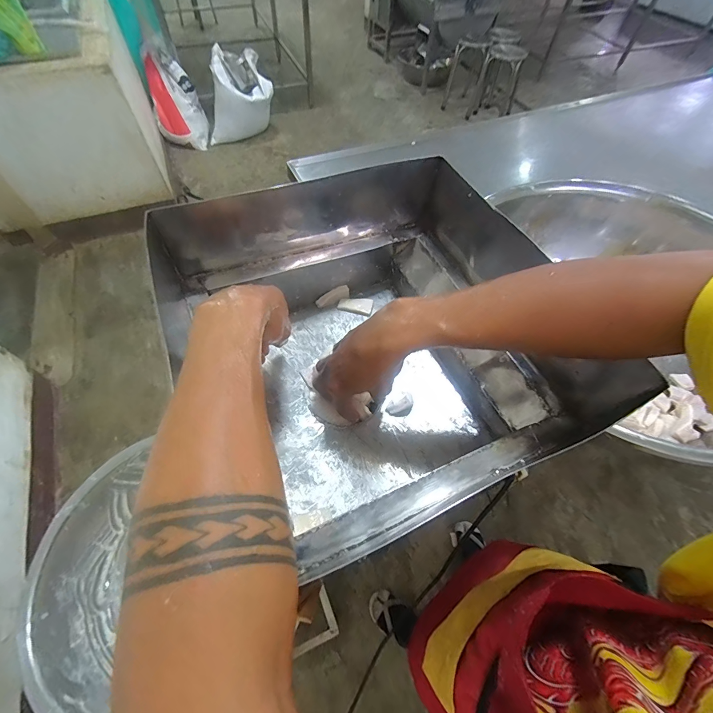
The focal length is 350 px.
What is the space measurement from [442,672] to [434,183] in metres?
0.684

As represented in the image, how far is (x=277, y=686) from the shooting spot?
0.474ft

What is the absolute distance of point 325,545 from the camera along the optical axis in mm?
293

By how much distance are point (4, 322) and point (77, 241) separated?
584 millimetres

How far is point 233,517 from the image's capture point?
166 mm

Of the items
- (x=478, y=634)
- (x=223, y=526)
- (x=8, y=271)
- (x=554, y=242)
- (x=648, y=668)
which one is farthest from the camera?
(x=8, y=271)

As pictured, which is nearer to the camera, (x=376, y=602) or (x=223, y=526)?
(x=223, y=526)

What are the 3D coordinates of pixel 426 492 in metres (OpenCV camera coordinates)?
(0.064, 0.125, 0.321)

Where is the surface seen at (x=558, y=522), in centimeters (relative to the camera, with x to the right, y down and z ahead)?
(75.8, 62.0, 130.8)

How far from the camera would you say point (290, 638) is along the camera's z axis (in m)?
0.165

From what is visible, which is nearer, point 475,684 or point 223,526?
point 223,526

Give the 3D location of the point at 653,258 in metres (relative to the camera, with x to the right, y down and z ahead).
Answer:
(0.215, -0.070, 0.252)

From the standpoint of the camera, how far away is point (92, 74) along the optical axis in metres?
1.550

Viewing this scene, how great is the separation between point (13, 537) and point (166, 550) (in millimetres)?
1435

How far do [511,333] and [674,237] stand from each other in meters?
0.849

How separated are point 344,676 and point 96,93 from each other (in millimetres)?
2527

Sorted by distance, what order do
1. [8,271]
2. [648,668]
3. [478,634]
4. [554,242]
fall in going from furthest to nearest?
[8,271] > [554,242] > [478,634] > [648,668]

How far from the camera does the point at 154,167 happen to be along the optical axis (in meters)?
1.901

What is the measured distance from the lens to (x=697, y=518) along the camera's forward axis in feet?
4.434

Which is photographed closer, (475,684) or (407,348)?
(407,348)

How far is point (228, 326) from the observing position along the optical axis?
0.842 feet

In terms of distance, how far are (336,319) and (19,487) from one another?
1389mm

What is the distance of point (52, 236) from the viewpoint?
6.448 feet
